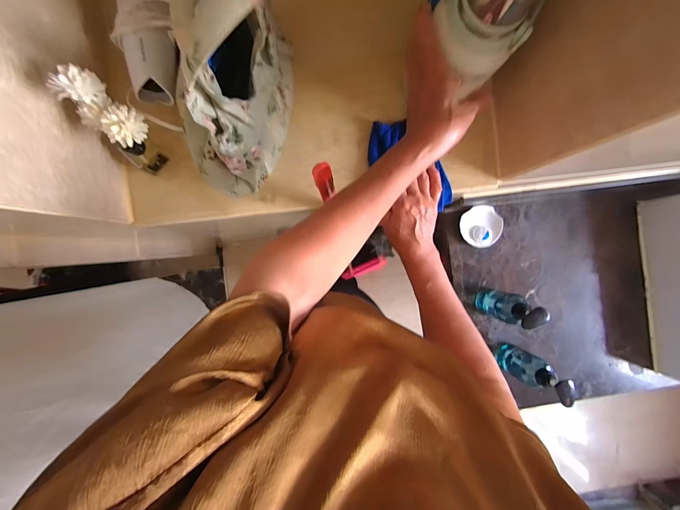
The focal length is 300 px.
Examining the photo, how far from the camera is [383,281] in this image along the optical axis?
1.19 m

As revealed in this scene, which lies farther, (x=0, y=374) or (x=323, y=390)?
(x=0, y=374)

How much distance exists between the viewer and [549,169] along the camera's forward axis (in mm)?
636

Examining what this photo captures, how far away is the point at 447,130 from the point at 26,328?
0.72 meters

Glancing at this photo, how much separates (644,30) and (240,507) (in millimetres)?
447

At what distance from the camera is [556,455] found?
5.866ft

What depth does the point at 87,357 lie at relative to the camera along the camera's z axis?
0.59m

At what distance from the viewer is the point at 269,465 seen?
149 mm

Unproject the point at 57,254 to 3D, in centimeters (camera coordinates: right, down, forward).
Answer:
(-48.3, -0.1, 50.6)

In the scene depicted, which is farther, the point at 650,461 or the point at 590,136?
the point at 650,461

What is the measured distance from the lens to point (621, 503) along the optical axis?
105.6 cm

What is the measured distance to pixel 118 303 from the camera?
0.68 meters

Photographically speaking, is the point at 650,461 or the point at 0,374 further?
the point at 650,461

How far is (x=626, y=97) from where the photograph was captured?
0.902 ft

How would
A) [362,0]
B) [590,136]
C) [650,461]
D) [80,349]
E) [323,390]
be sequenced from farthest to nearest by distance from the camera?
[650,461], [80,349], [362,0], [590,136], [323,390]

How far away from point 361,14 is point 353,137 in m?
0.18

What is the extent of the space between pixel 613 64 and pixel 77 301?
899mm

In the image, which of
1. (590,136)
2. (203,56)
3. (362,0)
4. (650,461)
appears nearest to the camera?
(203,56)

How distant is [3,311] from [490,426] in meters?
0.71

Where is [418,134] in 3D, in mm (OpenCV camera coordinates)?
(83, -128, 313)

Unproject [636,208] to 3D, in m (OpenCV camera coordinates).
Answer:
(0.665, -0.105, 0.661)

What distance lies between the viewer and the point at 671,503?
39.45 inches

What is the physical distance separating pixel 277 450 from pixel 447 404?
0.549 feet
